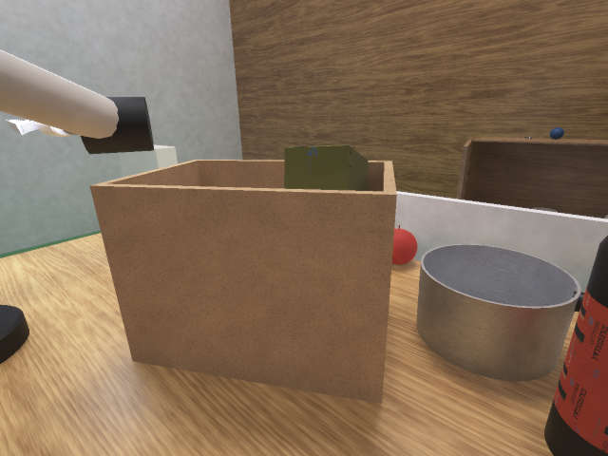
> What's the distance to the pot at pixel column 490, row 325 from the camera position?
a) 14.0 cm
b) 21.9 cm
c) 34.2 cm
c)
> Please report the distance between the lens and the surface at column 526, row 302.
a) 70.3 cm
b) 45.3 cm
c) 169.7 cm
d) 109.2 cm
b)
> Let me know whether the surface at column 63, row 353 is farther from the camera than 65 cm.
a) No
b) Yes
a)
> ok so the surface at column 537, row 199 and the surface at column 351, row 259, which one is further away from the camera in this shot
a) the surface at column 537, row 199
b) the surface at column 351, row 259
a)
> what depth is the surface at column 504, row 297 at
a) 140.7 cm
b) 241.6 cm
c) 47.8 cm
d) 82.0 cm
c)
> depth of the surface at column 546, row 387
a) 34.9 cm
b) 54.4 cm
a)
